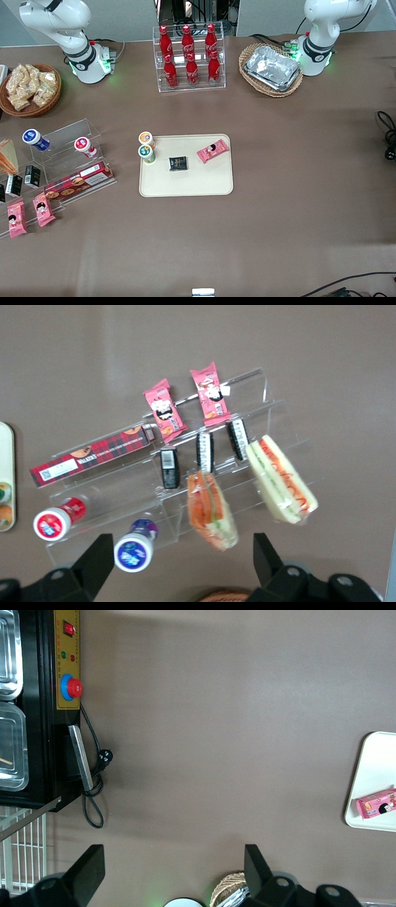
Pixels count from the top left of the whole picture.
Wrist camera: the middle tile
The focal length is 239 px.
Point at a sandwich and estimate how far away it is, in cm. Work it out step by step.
Pixel: (282, 479)
Endpoints: (250, 444), (304, 521)
Span in the image = √((304 - 250)² + (521 - 444)²) = 94 px
Actual span ≈ 14.7 cm
Depth = focal length · actual span / span in the image = 239 · 14.7 / 94 = 37.4 cm
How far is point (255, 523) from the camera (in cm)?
58.5
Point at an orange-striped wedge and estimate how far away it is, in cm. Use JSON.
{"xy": [212, 509], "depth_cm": 33.5}
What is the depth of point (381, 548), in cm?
59.4
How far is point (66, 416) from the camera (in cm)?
55.4
